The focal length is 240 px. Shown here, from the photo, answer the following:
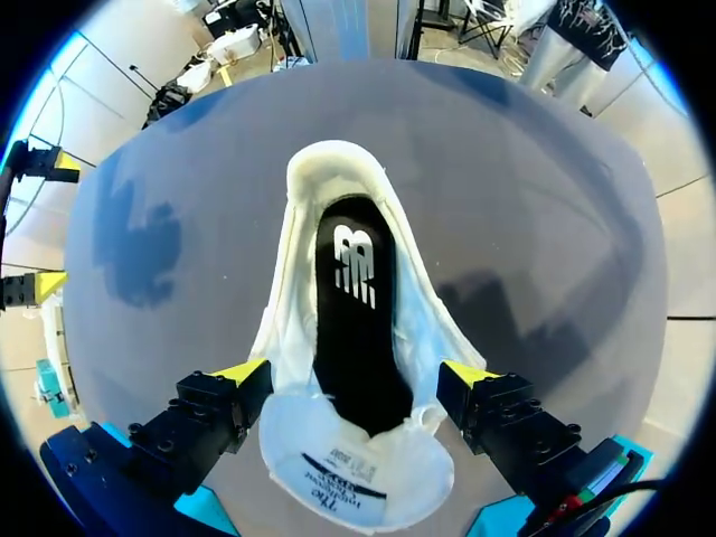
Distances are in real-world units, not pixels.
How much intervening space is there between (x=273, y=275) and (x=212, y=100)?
1.046ft

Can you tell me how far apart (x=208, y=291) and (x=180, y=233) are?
0.291 feet

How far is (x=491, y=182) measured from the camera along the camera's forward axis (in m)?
0.207

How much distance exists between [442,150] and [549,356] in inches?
10.12

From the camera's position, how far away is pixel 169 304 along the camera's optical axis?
0.221 meters

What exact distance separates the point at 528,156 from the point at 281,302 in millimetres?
310

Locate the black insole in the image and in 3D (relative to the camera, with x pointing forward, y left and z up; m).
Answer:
[355, 312], at (0.168, 0.001, -0.028)

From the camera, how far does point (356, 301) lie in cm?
16.8

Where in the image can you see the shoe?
(294, 336)

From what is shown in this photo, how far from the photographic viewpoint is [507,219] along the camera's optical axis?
0.664 ft

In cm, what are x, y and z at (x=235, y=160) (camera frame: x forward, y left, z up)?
(22.9, 14.2, 13.4)

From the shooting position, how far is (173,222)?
0.754 ft

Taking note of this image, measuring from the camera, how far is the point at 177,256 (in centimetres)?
22.5

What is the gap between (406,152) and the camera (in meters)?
0.215

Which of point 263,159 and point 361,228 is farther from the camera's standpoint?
point 263,159

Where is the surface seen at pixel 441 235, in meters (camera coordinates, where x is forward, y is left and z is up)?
(0.206, -0.079, 0.036)

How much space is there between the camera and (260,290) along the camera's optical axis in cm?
21.4

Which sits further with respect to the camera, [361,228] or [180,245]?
[180,245]
